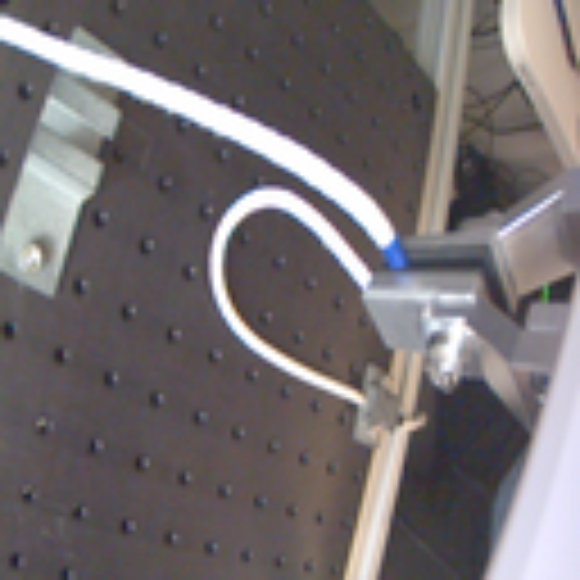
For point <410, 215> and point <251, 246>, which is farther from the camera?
point <410, 215>

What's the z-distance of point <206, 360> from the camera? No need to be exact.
about 24 centimetres

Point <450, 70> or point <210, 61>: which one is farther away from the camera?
point <450, 70>

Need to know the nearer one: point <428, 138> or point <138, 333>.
point <138, 333>

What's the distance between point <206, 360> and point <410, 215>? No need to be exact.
about 18 centimetres

